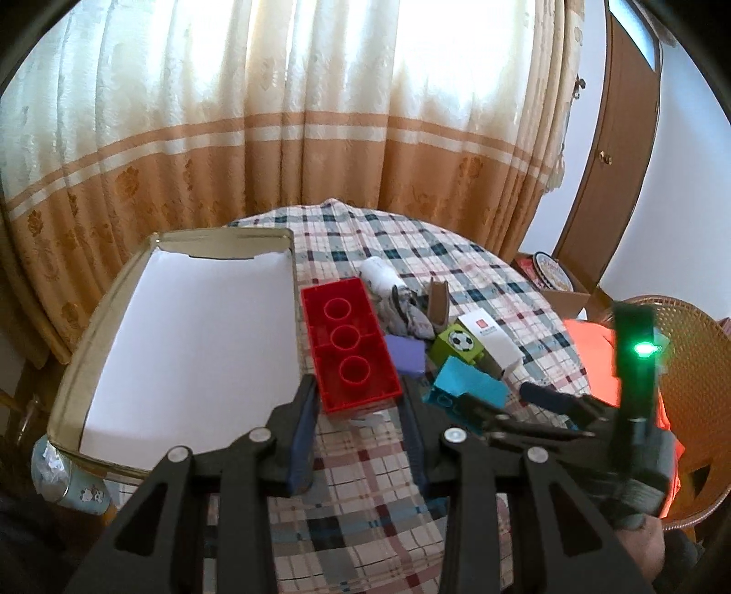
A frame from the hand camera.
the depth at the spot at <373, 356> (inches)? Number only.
4.6

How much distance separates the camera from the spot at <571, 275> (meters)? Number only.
1.003

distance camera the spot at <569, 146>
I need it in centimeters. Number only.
76.8

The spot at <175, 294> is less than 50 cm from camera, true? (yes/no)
yes

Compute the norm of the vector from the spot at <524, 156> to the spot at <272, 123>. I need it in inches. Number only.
28.1

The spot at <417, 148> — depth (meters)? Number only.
0.599

